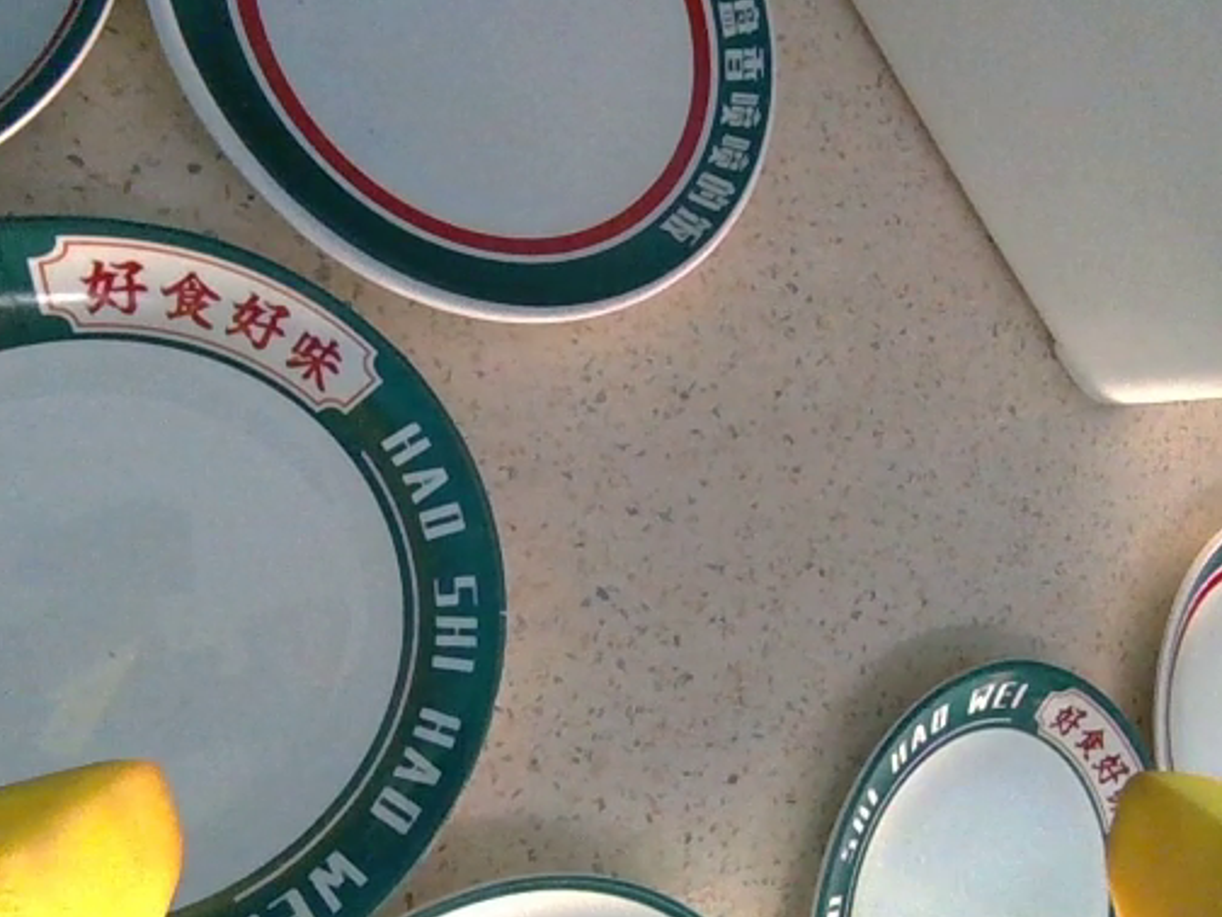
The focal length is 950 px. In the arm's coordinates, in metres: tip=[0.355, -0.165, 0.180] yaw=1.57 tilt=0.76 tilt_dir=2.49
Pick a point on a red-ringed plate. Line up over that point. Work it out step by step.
Red-ringed plate: pixel (459, 64)
Spot straight below the gripper: (317, 675)
Gap right in the image ≈ 0.032 m
Gap up in the image ≈ 0.168 m
Image right, in the arm's axes = (cos(yaw), sin(yaw)) = (cos(1.57), sin(1.57)) = (0.001, 1.000)
Image up, in the arm's axes = (-sin(yaw), cos(yaw)) = (-1.000, 0.001)
Move = gap right × image right + gap up × image up = 0.032 × (0.001, 1.000) + 0.168 × (-1.000, 0.001) = (-0.168, 0.032) m
New position = tip + move = (0.355, -0.165) + (-0.168, 0.032) = (0.187, -0.133) m
Distance to move = √((-0.168)² + 0.032²) = 0.171 m
Lined up to begin with (within 0.02 m)? 0.171 ≥ 0.02, so no
